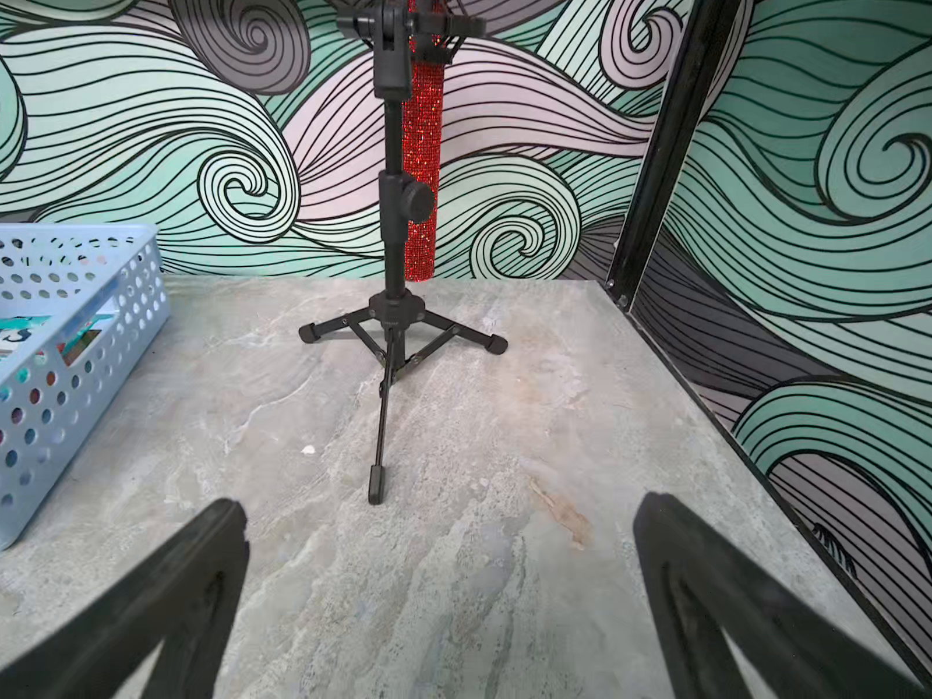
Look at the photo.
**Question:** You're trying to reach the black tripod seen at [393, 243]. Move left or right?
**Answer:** left

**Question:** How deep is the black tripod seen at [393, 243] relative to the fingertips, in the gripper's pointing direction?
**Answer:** 23.3 cm

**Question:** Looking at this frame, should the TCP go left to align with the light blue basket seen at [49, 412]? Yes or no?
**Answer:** yes

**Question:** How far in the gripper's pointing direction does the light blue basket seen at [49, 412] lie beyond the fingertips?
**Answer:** 14.3 cm

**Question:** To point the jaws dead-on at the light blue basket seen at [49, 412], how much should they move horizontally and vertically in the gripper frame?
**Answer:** left by 24.8 cm; down by 6.1 cm

